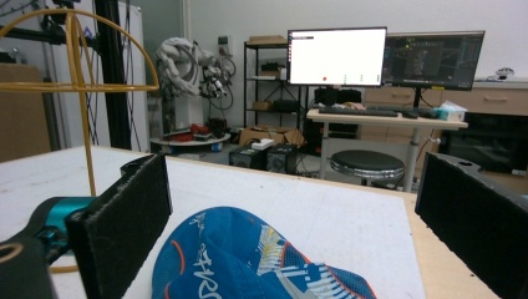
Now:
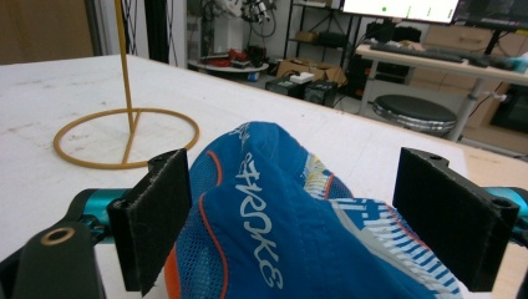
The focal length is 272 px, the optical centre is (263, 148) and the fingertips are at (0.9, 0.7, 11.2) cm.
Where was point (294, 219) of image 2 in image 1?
[239, 294]
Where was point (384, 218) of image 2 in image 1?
[325, 278]
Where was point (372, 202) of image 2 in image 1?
[313, 265]
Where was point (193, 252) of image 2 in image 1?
out of view
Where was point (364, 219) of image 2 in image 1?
[307, 282]
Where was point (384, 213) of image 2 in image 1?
[324, 273]
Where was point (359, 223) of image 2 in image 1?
[302, 286]
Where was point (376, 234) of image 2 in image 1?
[317, 294]
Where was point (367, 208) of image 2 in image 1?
[309, 272]
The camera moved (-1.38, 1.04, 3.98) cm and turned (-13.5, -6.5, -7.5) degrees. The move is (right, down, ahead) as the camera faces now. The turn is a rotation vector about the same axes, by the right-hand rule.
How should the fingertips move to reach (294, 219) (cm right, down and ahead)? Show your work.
Match in image 1: (239, 294)
Lens distortion: small
Corrected for the turn = (239, 294) rotated by (13.5, 6.5, 7.5) degrees = (258, 217)
Shift in x = 258 - 294 = -36 px
Pixels from centre = 258 - 263 = -5 px
Depth = (focal length × move right - pixels from centre × move ahead) / shift = (272 × (-1.38) - (-5) × 3.98) / (-36) = (-375.36 - (-19.9)) / (-36) = -355.46 / (-36) = 9.9 cm
Right of the camera = (x - centre x) × depth / focal length = (294 - 263) × 9.9 / 272 = 1.1 cm
Down from the camera = (y - centre y) × depth / focal length = (219 - 148) × 9.9 / 272 = 2.6 cm
Offset = (right, down, depth) - fingertips = (1.1, 2.6, 9.9) - (0.9, 0.7, 11.2) = (0.2, 1.9, -1.3) cm
Between the fingers? maybe
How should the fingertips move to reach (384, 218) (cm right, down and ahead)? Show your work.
Match in image 1: (325, 278)
Lens distortion: small
Corrected for the turn = (325, 278) rotated by (13.5, 6.5, 7.5) degrees = (339, 217)
Shift in x = 339 - 384 = -45 px
Pixels from centre = 339 - 263 = 76 px
Depth = (focal length × move right - pixels from centre × move ahead) / shift = (272 × (-1.38) - 76 × 3.98) / (-45) = (-375.36 - 302.48) / (-45) = -677.84 / (-45) = 15.1 cm
Right of the camera = (x - centre x) × depth / focal length = (384 - 263) × 15.1 / 272 = 6.7 cm
Down from the camera = (y - centre y) × depth / focal length = (218 - 148) × 15.1 / 272 = 3.9 cm
Offset = (right, down, depth) - fingertips = (6.7, 3.9, 15.1) - (0.9, 0.7, 11.2) = (5.8, 3.2, 3.9) cm
Between the fingers? no
